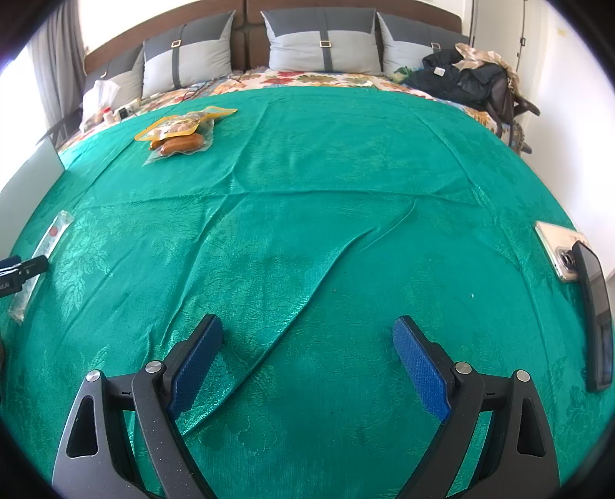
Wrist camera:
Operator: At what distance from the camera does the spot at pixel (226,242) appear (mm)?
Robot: Roughly 152 millimetres from the viewpoint.
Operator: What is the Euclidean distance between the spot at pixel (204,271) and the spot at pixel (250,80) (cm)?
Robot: The distance is about 102.1 centimetres.
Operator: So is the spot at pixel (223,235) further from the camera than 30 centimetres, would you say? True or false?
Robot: False.
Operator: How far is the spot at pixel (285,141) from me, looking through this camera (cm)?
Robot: Roughly 23.8 centimetres.
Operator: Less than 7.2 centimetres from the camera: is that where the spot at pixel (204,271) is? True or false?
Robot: False.
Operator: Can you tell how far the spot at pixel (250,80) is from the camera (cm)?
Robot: Approximately 79.7 centimetres.
